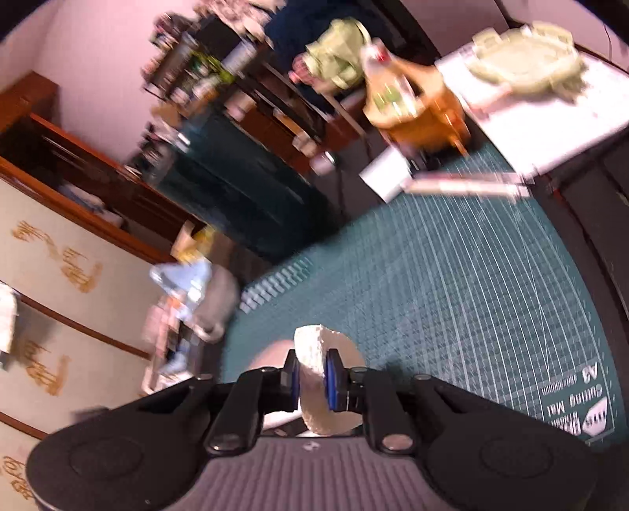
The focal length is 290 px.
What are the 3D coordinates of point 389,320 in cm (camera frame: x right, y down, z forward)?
(7.0, 2.9, 25.8)

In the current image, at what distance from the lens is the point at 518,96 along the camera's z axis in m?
0.23

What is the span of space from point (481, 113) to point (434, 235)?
18.3 cm

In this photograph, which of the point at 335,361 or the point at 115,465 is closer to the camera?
the point at 115,465

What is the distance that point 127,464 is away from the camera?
0.138 feet

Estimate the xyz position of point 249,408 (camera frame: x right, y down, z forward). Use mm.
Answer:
(-16, 32, 72)

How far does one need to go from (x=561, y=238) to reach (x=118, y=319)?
1.99 metres

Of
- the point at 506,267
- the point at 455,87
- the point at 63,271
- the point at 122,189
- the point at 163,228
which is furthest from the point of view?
the point at 163,228

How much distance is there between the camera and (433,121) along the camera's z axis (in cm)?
25.0

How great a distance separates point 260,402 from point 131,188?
2.92 m

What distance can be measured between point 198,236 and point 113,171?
6.753ft

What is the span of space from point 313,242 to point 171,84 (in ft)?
7.12

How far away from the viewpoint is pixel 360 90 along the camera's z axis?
1.37m

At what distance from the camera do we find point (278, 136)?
1.82 meters

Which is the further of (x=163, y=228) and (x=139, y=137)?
(x=163, y=228)

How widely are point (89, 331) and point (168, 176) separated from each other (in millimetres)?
1596

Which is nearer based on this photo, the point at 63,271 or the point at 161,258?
the point at 63,271

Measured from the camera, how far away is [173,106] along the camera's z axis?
5.391 ft

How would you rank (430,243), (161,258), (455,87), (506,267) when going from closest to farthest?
(506,267)
(430,243)
(455,87)
(161,258)

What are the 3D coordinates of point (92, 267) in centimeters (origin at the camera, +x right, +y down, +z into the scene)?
(-143.4, -13.7, 152.0)

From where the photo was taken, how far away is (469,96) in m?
0.26

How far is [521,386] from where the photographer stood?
0.498ft

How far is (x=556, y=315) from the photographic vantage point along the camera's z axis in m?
0.15
